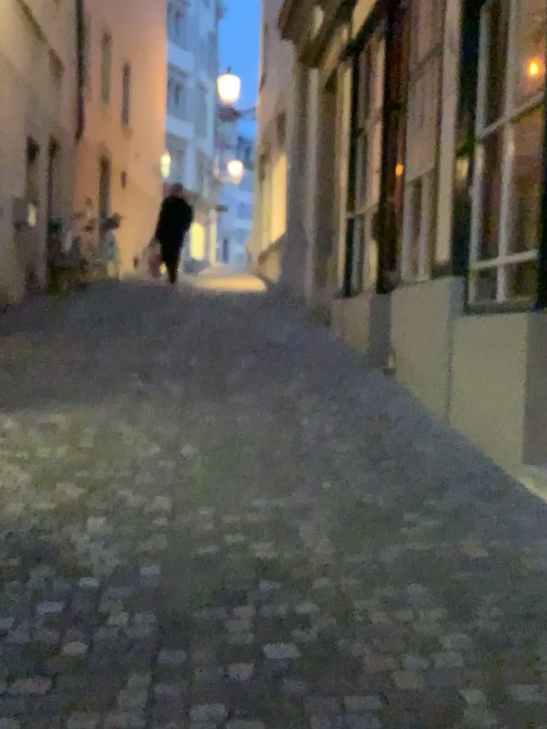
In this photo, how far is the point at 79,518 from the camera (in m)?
3.86

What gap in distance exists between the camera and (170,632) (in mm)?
2958

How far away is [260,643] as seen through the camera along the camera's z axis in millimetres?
2918

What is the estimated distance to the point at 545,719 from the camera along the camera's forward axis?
2.48m

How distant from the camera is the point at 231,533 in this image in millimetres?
3770

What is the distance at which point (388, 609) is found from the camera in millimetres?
3110
